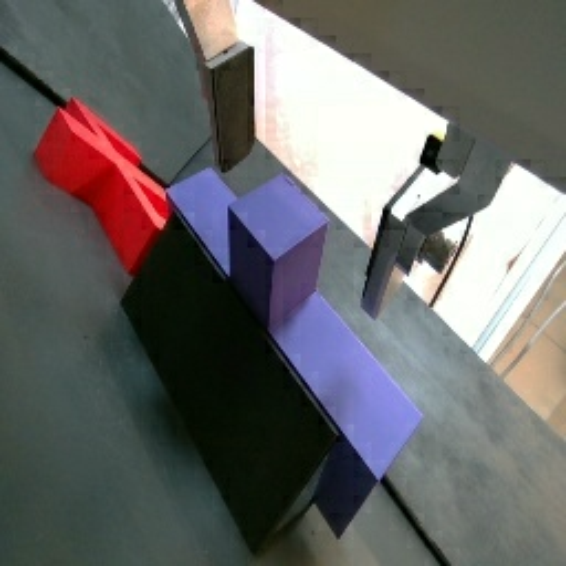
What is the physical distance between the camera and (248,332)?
6.04 inches

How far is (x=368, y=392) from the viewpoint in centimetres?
14.2

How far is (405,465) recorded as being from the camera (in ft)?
1.111

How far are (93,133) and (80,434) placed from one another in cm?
21.7

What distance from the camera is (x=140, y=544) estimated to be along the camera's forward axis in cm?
10.1

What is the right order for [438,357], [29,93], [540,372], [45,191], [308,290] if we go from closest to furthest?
[308,290], [45,191], [29,93], [438,357], [540,372]

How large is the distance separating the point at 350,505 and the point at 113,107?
435 millimetres

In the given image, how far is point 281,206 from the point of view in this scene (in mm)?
145

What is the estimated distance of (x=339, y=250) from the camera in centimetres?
48.7

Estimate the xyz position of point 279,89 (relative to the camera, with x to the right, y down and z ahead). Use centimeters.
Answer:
(0.7, -30.5, 71.6)

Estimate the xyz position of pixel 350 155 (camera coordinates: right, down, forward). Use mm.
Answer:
(135, -178, 631)

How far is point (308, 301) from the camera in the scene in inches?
6.42

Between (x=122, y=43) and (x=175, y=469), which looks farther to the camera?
(x=122, y=43)

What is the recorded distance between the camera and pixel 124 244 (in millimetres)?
228

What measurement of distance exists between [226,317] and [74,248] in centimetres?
9.8

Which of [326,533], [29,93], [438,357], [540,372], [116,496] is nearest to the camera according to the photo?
[116,496]

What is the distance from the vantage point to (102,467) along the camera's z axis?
0.109m

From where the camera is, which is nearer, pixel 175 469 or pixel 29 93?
pixel 175 469

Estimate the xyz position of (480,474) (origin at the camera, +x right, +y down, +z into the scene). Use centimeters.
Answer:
(20.5, 14.2, 34.3)

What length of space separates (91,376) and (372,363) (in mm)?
114

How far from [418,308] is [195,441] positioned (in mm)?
374

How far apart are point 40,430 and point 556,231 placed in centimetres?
57.6

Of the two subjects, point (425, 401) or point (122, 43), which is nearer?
point (425, 401)
